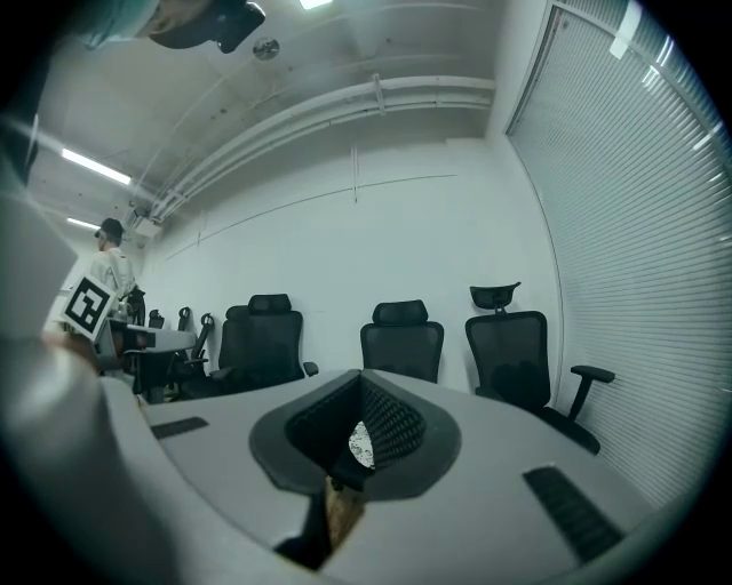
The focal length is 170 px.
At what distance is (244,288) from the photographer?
5.112 ft

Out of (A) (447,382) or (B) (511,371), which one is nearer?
(B) (511,371)

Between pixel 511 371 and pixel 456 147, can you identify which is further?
pixel 456 147

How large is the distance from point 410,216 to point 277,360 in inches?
59.27

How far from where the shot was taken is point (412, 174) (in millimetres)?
1287

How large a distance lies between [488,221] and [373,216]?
91.1cm

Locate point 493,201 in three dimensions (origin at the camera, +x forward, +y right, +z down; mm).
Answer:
(1109, 1033, -707)

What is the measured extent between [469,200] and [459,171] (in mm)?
300

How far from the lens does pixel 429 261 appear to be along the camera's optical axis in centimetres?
119.3

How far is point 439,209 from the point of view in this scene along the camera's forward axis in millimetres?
1207

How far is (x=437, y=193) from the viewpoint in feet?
4.01

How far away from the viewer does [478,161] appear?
1.16 metres

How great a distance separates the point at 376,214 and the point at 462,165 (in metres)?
0.90

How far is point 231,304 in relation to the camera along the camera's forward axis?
1.59 meters

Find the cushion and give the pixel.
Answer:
[359,447]

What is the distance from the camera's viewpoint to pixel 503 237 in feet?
3.52

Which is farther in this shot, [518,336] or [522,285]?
[522,285]

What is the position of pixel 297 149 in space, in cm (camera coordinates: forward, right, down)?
(163.7, -78.8, -166.6)
